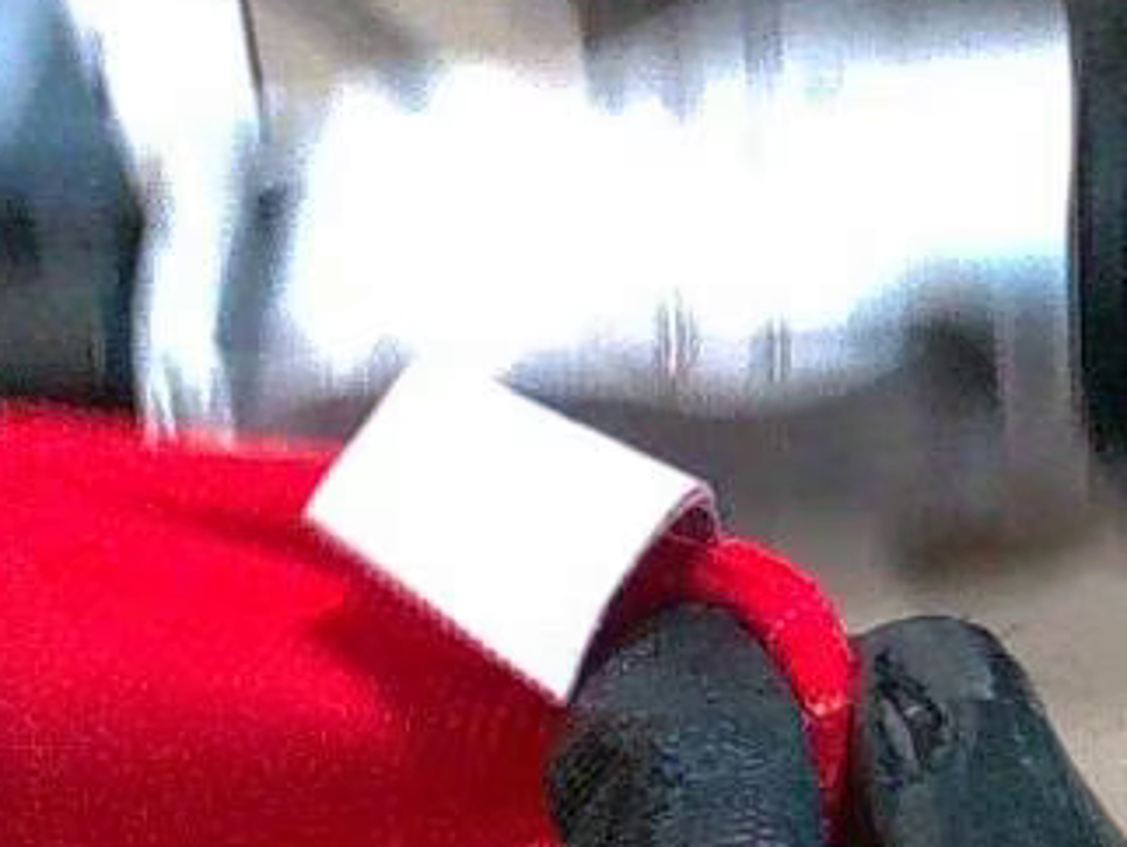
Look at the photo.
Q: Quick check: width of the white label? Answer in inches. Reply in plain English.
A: Probably around 0.6 inches.
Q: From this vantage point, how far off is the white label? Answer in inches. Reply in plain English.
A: 3.6 inches.
